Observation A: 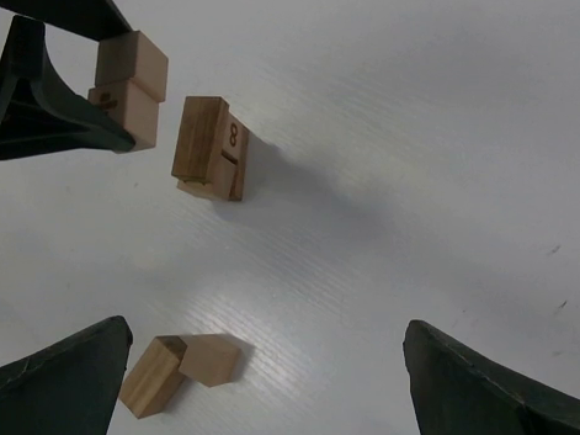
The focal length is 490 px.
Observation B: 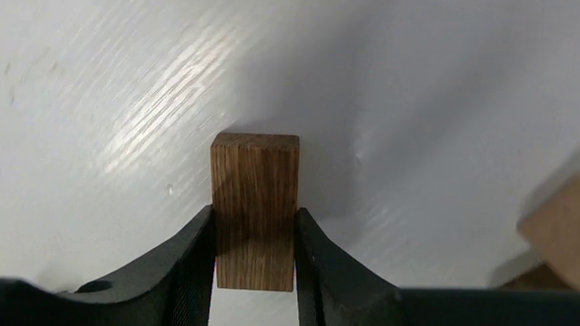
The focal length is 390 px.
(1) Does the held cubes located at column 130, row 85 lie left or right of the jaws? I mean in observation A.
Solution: Left.
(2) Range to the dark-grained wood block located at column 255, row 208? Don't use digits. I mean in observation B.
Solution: Thirteen centimetres.
